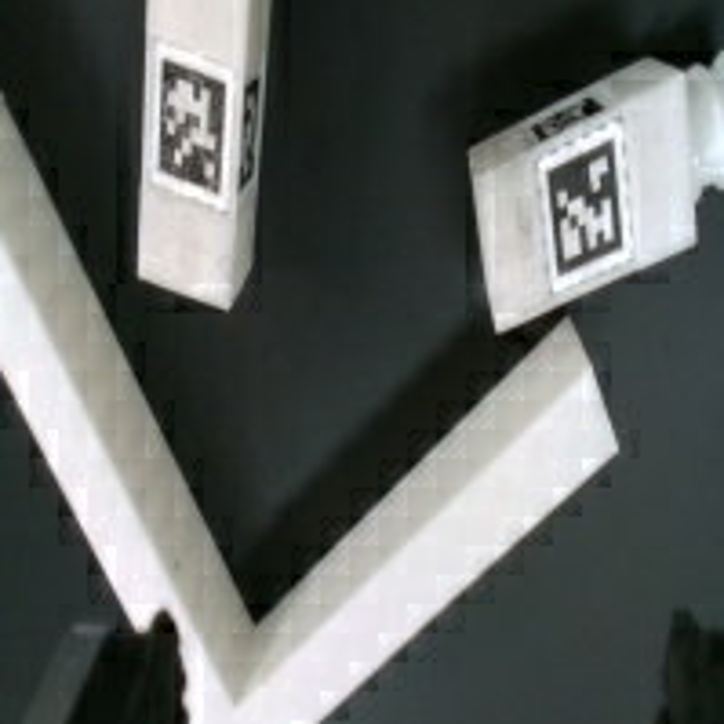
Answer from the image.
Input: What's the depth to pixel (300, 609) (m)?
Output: ~0.225 m.
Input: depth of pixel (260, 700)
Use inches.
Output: ~8.5 in.
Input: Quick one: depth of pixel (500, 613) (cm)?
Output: ~24.0 cm.
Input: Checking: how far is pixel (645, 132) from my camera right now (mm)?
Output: ~169 mm.
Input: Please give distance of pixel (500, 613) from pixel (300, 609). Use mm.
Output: ~84 mm.
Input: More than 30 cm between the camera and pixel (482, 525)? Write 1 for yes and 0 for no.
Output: 0
